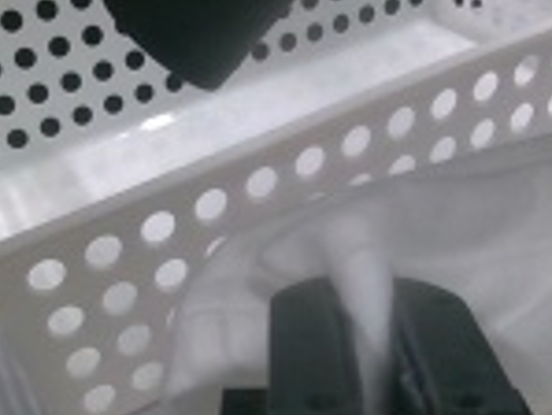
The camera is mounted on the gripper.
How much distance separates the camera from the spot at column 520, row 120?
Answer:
approximately 9.3 in
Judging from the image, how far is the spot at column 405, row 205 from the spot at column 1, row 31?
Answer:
approximately 9.5 in
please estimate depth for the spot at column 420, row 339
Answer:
approximately 3.4 in
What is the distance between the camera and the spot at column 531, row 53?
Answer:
approximately 8.8 in
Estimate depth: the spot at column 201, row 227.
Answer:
approximately 7.8 in
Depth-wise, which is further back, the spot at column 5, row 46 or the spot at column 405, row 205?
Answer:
the spot at column 5, row 46
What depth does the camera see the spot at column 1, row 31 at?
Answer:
approximately 12.3 in
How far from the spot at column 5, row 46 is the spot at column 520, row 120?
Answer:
approximately 7.6 in
